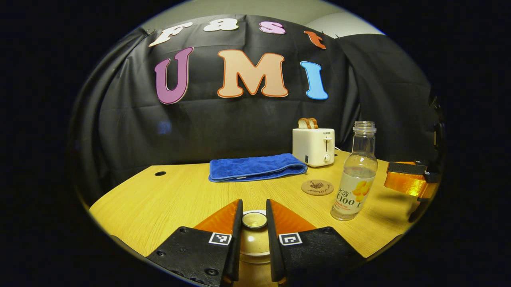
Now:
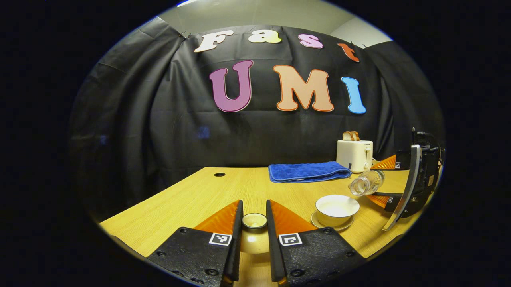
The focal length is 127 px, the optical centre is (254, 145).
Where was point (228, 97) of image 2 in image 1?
[168, 88]
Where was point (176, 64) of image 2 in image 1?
[129, 60]
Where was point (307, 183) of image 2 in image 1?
[250, 183]
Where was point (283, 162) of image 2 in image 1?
[230, 156]
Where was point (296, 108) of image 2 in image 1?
[241, 94]
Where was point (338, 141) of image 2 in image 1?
[293, 130]
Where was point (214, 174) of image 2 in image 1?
[156, 174]
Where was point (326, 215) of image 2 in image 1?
hidden
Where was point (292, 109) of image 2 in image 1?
[236, 96]
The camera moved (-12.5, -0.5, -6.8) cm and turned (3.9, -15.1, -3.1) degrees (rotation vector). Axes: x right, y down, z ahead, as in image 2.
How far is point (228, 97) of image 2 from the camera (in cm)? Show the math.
Match in image 1: (168, 88)
Lens distortion: too large to triangulate
Depth by eye: about 64.8 cm
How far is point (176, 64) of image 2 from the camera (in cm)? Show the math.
Match in image 1: (129, 60)
Lens distortion: too large to triangulate
Depth by eye: about 55.4 cm
